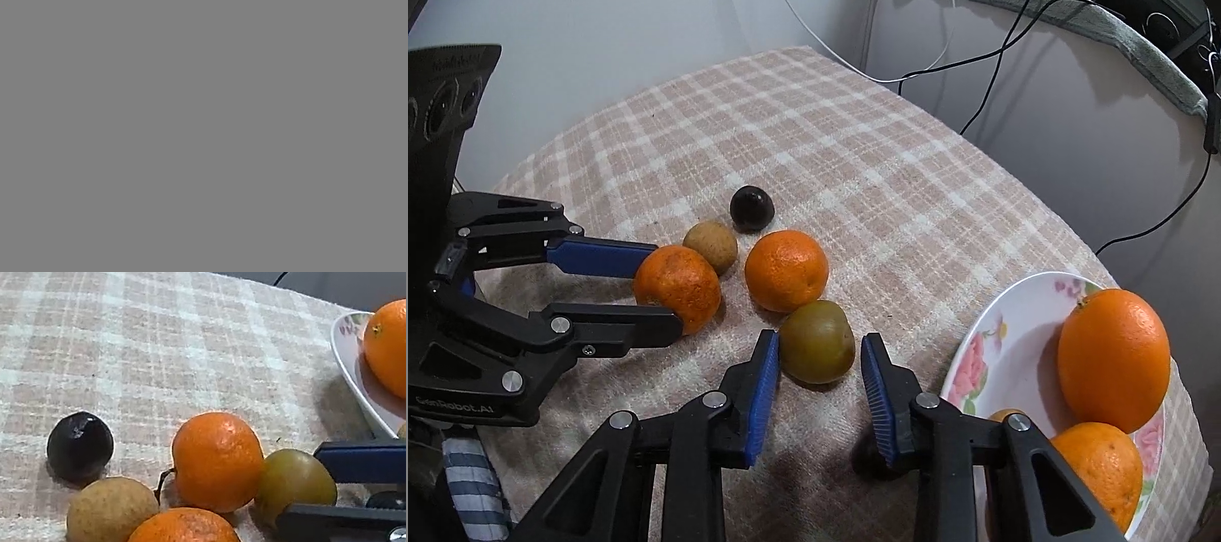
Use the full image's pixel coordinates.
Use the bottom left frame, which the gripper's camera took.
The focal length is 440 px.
Does a 10 millimetres opening suffice to grasp the dark plum @ (80, 446) across its width?
=> no
